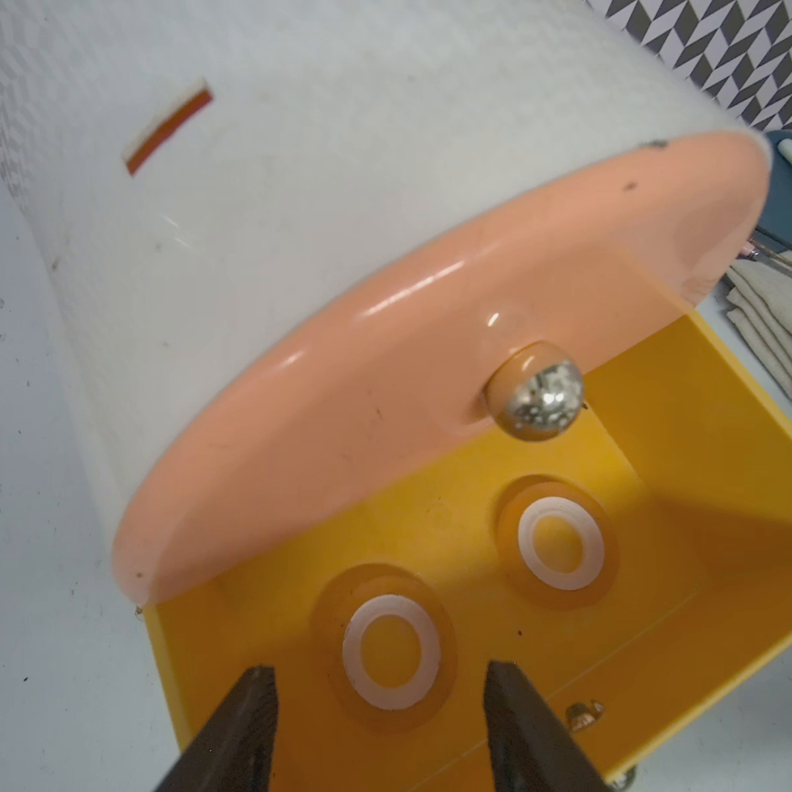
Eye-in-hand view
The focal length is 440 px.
Question: Looking down the gripper's axis, how far ahead of the tips is the glossy yellow drawer located at column 717, row 445? In cm, please. Roughly is fine. Reply in plain English.
Answer: Only counting the approach direction, the glossy yellow drawer located at column 717, row 445 is forward of the fingertip plane by 10 centimetres.

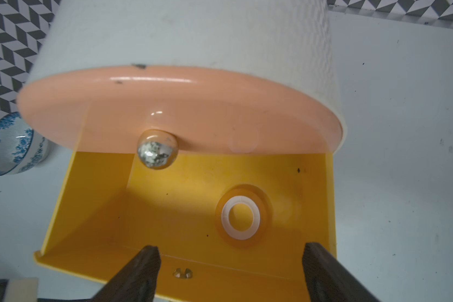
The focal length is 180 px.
Question: Looking down the gripper's axis, how far ahead of the tips is the yellow tape roll? In cm, please. Roughly is fine. Reply in plain English.
Answer: Only counting the approach direction, the yellow tape roll is forward of the fingertip plane by 9 centimetres.

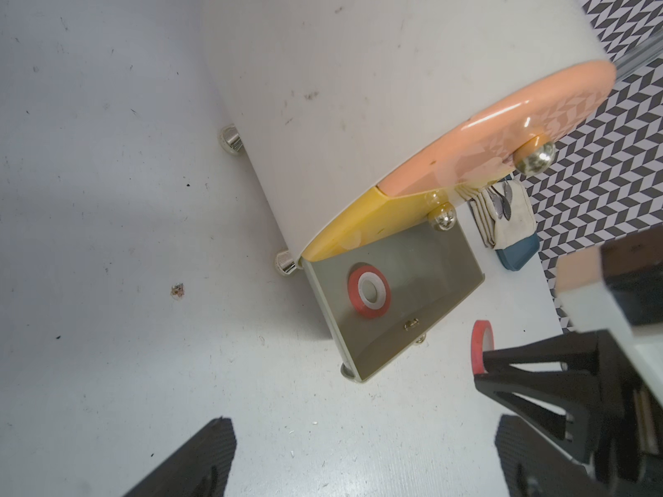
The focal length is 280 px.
Question: Looking down the gripper's axis, how far ahead of the tips is the yellow drawer located at column 360, row 220? In cm, please. Roughly is fine. Reply in plain English.
Answer: Only counting the approach direction, the yellow drawer located at column 360, row 220 is forward of the fingertip plane by 8 centimetres.

